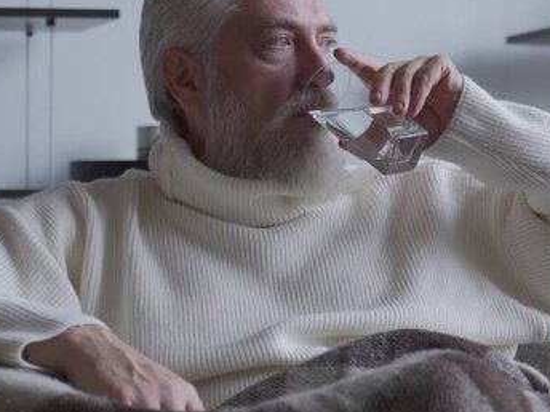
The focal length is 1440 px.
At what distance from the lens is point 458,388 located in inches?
41.5

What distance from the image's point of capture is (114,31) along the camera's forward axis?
9.50ft

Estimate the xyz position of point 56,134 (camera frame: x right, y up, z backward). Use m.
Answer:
(-0.43, 0.14, -2.87)

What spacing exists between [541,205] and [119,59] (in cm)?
140

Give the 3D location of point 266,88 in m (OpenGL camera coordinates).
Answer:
(-0.01, 0.14, -1.75)

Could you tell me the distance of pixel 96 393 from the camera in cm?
129

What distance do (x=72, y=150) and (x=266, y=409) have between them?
6.20ft

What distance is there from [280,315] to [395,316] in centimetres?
13

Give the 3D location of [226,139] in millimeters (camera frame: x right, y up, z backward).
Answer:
(-60, 82, -1784)

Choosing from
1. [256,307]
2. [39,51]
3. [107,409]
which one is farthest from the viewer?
[39,51]

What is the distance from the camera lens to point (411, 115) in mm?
1592

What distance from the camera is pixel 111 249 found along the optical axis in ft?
5.60

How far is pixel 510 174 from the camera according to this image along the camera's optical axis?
164 centimetres

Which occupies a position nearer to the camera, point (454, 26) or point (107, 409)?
point (107, 409)

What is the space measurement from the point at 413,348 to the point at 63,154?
1697 mm

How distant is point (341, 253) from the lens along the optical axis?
5.54 ft

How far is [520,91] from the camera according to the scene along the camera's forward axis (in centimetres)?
314

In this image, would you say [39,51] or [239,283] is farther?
[39,51]

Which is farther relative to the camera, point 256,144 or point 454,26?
point 454,26

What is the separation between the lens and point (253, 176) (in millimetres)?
1743

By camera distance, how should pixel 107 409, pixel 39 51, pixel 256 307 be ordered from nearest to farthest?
1. pixel 107 409
2. pixel 256 307
3. pixel 39 51

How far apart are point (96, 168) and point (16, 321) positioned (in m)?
1.32

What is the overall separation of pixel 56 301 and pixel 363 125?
39 centimetres
